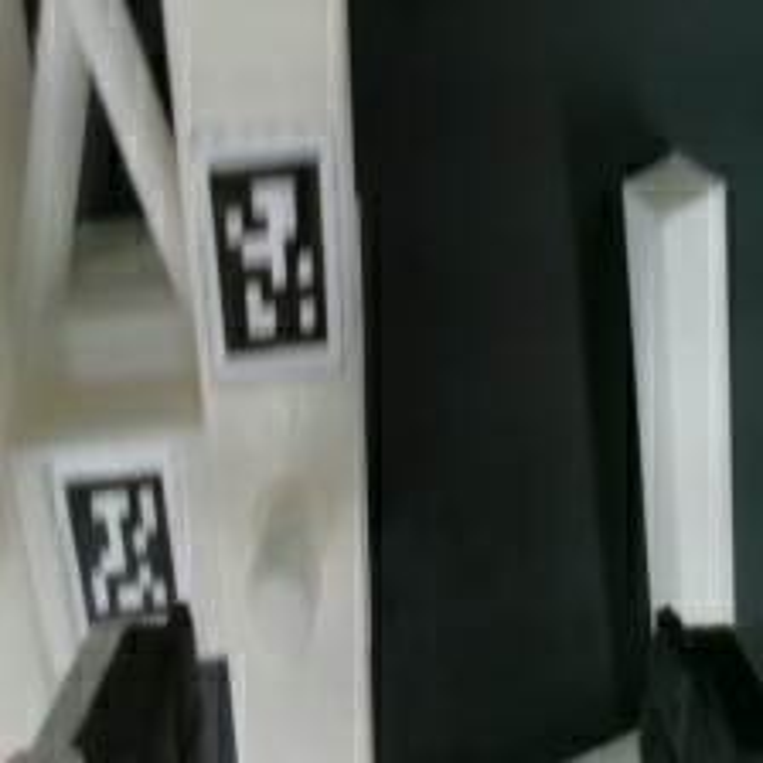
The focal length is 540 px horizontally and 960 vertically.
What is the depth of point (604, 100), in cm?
19.6
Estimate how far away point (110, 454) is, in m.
0.109
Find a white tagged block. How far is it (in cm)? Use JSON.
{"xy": [676, 209], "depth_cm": 17.7}
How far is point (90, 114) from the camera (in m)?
0.189
